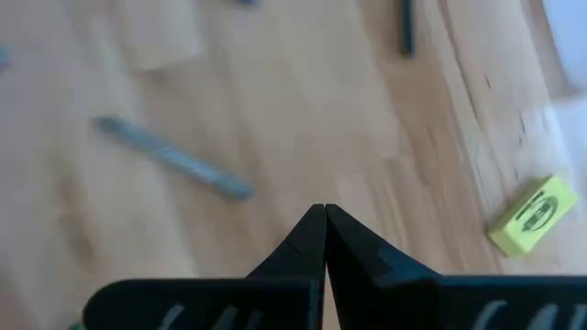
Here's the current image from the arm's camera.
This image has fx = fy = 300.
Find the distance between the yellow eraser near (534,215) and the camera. about 16.5 cm
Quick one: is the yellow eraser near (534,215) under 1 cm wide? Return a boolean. false
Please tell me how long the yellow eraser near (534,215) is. about 5.4 cm
